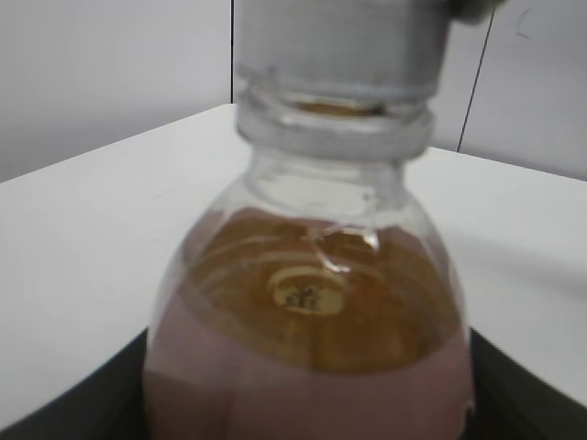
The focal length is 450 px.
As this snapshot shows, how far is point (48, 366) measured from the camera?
0.251 meters

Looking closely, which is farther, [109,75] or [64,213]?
[109,75]

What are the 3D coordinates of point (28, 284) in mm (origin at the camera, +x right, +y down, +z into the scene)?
(-180, 54, 309)

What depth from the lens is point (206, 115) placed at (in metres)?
0.642

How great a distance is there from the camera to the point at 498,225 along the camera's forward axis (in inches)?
16.28

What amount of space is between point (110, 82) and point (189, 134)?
107mm

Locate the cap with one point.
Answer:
(335, 47)

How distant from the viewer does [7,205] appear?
1.307ft

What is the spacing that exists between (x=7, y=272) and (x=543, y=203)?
47.4cm

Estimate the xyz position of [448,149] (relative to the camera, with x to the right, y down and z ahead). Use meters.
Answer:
(0.203, -0.073, 0.595)

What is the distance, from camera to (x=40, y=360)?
255 mm

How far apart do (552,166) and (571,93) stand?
0.087 m

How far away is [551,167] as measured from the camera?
1.779 ft

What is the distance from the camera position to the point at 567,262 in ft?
1.204

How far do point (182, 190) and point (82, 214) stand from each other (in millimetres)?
91

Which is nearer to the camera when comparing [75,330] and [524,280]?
[75,330]

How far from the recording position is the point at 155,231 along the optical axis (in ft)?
1.230
